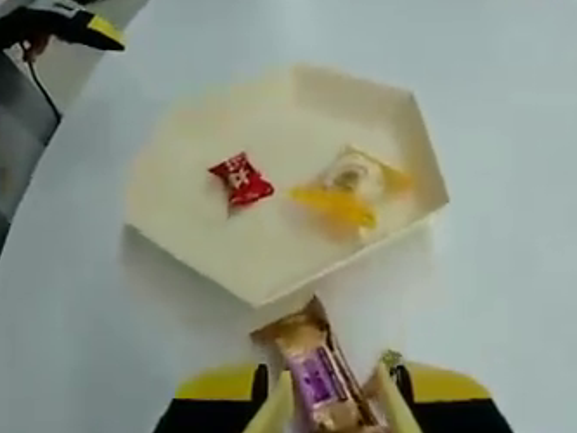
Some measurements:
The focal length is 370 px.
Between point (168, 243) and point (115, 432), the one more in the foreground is point (115, 432).
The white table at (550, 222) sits 21 cm from the camera.
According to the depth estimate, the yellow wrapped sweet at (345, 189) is 21 cm from the camera.
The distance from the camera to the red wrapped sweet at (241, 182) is 24 cm.
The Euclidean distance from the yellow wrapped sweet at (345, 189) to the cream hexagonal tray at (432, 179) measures 5 cm.
